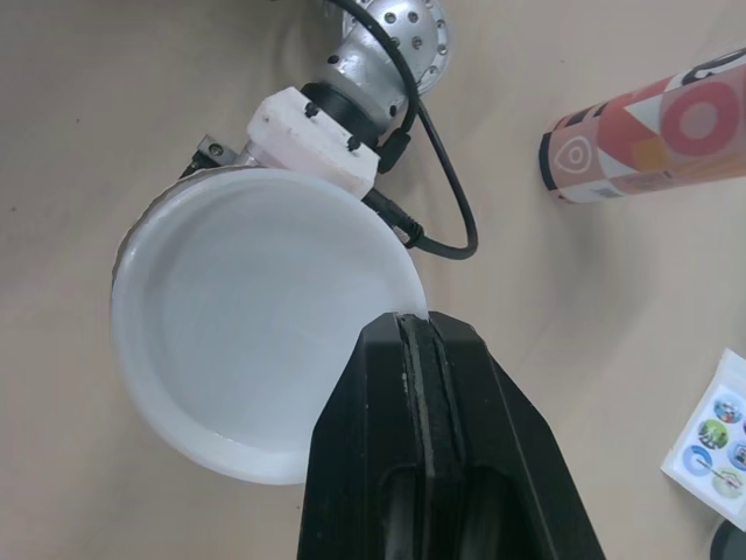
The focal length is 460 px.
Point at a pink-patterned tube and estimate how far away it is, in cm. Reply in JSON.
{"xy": [671, 133], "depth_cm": 25.4}
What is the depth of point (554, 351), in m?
0.35
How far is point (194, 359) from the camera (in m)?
0.10
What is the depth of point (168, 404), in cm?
9.5
